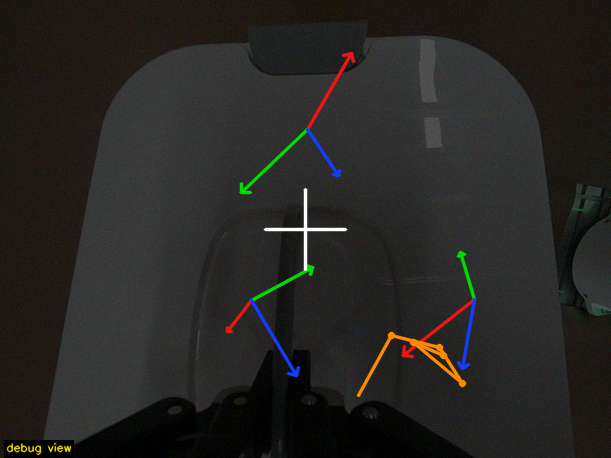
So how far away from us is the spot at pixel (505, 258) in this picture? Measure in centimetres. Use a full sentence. The distance from the camera to the spot at pixel (505, 258) is 18.6 cm.
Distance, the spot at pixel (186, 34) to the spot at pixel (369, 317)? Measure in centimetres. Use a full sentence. The Euclidean distance from the spot at pixel (186, 34) to the spot at pixel (369, 317) measures 37.6 cm.
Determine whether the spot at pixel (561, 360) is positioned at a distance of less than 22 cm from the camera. Yes.
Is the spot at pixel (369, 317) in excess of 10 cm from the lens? Yes.
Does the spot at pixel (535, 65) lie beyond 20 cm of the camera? Yes.
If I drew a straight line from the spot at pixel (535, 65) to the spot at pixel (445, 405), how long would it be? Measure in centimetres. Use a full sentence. The straight-line distance between the spot at pixel (535, 65) and the spot at pixel (445, 405) is 44.9 cm.
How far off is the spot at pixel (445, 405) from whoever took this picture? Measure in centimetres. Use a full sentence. The distance between the camera and the spot at pixel (445, 405) comes out to 17.7 cm.
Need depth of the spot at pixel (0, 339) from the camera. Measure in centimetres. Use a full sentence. The camera sees the spot at pixel (0, 339) at a depth of 39.7 cm.
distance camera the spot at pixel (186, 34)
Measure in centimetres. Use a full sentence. The range from the camera to the spot at pixel (186, 34) is 40.7 cm.
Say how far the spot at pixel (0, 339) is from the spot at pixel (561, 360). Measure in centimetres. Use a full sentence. In the real scene, the spot at pixel (0, 339) and the spot at pixel (561, 360) are separated by 50.7 cm, point to point.
